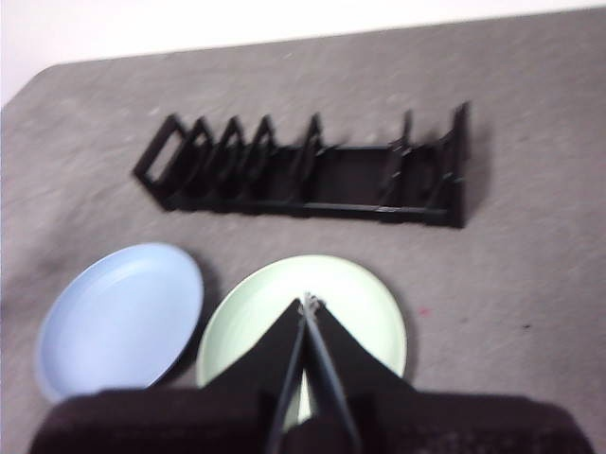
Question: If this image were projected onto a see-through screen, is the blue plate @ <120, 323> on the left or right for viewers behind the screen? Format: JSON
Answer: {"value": "right"}

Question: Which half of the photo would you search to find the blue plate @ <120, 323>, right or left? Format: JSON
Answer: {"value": "left"}

